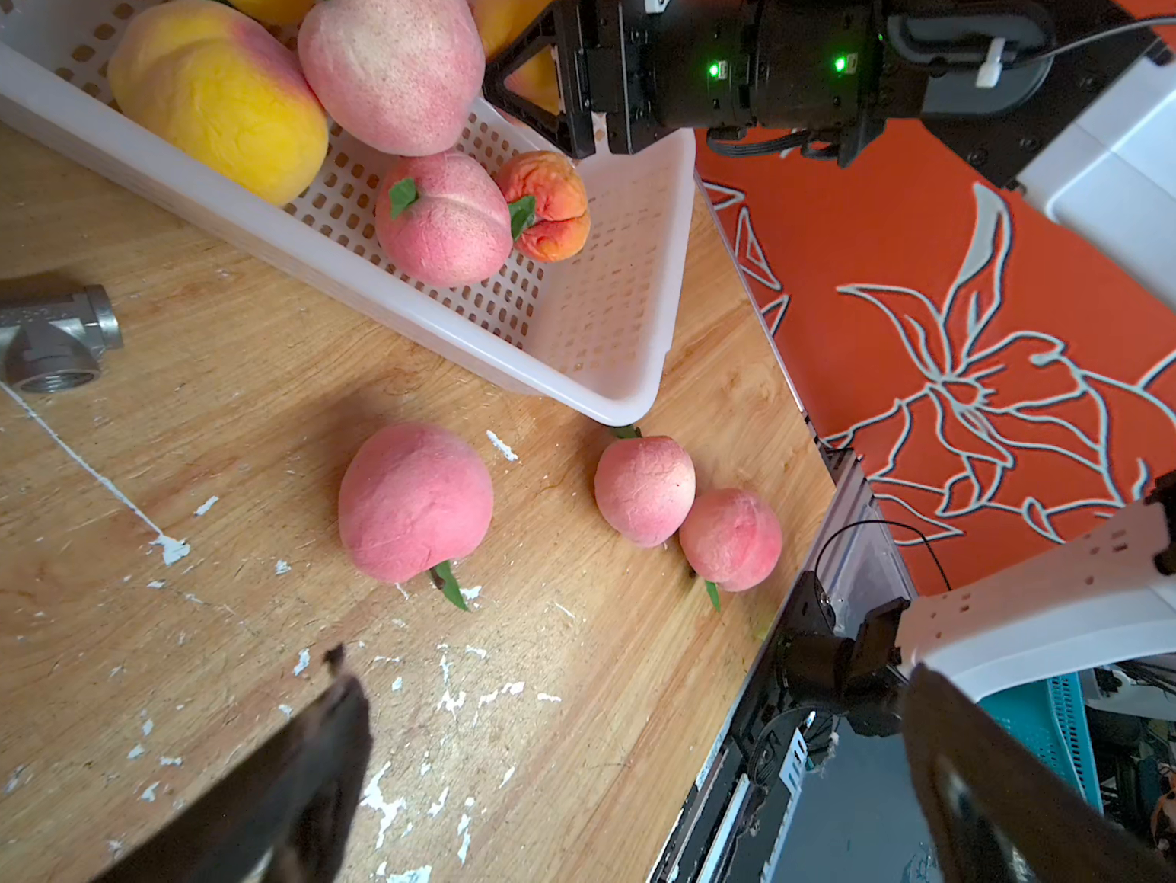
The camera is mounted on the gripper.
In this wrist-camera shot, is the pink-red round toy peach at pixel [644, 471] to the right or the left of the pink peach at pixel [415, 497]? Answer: right
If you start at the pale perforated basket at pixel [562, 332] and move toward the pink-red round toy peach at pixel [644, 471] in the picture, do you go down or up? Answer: down
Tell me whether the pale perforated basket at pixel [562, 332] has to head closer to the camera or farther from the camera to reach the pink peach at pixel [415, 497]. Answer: closer
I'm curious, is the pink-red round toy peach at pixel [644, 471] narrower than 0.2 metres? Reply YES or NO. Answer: YES
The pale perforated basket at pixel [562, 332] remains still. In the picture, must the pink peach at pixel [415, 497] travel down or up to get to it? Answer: up
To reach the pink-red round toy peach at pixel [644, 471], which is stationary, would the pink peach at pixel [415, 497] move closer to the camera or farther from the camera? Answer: farther
